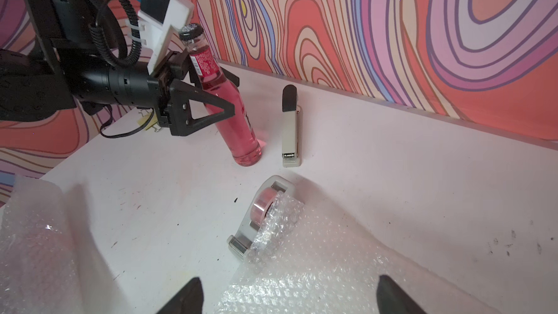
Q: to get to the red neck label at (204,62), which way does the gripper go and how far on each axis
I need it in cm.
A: 11.9 cm to the left / 7.9 cm up / 24.1 cm forward
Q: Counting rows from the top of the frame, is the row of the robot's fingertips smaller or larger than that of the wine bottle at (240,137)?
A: larger
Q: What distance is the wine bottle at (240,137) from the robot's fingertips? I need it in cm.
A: about 28.0 cm
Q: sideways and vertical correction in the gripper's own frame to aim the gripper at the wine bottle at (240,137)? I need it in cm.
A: 8.9 cm to the left / 2.6 cm down
